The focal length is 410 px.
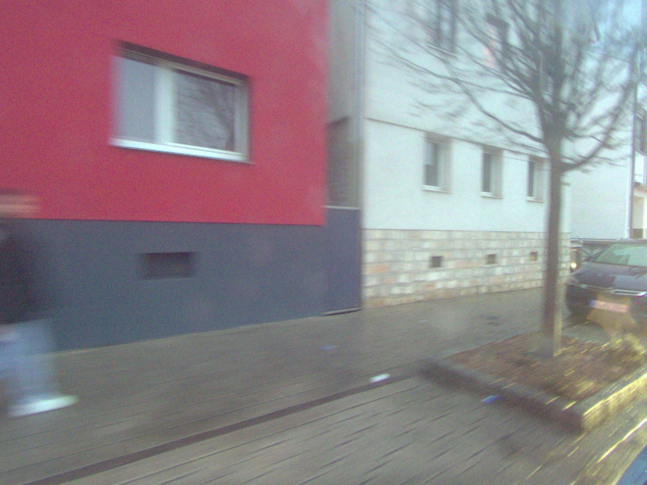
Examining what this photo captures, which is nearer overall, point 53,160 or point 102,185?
point 53,160

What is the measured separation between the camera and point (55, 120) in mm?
4459

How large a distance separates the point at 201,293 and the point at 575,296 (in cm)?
627

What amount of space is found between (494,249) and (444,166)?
2382 mm

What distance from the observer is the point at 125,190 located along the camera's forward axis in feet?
16.1

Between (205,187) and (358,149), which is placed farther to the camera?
(358,149)

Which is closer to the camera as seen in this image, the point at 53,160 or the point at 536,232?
the point at 53,160

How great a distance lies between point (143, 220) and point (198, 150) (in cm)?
124

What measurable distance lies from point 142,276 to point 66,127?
1795 mm

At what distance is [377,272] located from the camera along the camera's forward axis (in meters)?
7.60

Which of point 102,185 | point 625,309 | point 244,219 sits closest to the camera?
point 102,185

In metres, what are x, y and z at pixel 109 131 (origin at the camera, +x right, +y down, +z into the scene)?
(-2.47, -1.24, 4.79)

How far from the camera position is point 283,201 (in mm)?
6278

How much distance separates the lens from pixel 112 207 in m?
4.84

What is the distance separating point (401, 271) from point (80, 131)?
18.5 ft

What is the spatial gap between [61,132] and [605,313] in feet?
26.1

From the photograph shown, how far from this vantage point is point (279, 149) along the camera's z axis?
6220 mm

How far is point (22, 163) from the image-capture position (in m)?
4.31

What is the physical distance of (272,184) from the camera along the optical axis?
6.18m

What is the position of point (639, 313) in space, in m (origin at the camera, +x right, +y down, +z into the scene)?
(4.91, 1.07, 6.22)

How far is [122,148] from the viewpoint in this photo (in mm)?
4879

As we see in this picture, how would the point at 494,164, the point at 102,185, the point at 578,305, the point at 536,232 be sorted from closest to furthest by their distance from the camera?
the point at 102,185
the point at 578,305
the point at 494,164
the point at 536,232

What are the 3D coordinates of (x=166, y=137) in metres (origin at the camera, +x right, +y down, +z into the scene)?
(-2.05, -1.32, 5.39)
